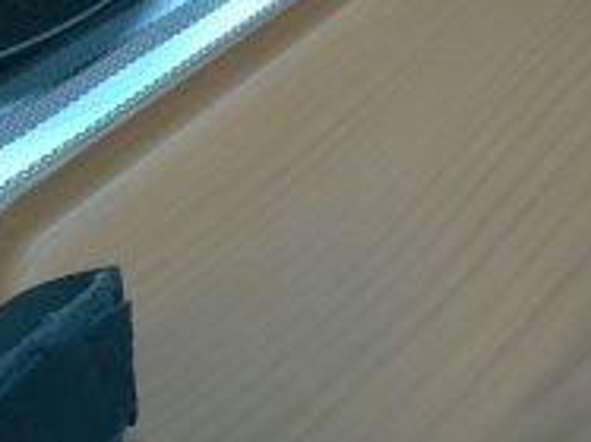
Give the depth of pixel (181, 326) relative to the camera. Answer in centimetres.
17cm.
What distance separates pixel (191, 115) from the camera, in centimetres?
21cm.
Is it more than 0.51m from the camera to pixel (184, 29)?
No.
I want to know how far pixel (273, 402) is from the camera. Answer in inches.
6in.
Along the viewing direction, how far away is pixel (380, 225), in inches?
7in.
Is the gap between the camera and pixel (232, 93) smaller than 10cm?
No.
